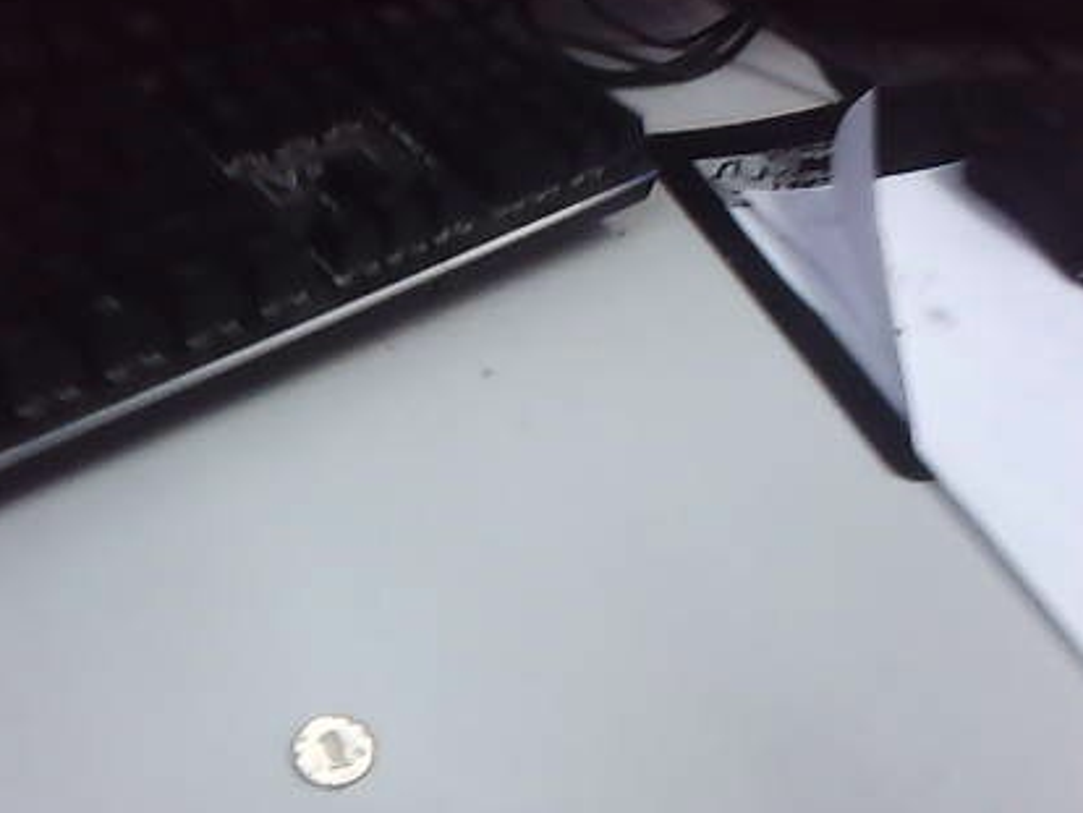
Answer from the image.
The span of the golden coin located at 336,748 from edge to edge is 1.9 cm.
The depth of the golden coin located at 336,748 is 27.3 cm.
